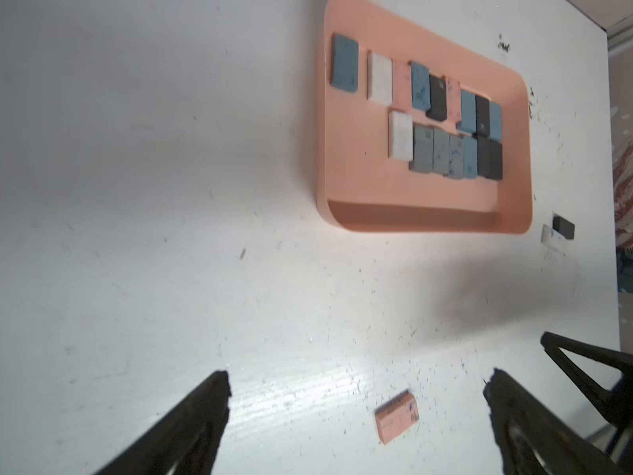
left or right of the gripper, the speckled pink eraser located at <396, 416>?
right
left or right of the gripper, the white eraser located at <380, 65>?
right
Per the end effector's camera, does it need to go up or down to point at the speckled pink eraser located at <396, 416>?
down
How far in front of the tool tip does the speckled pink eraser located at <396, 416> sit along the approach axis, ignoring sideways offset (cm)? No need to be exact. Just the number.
9
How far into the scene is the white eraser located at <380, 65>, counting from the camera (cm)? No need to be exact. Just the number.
27
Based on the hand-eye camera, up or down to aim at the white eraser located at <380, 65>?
up
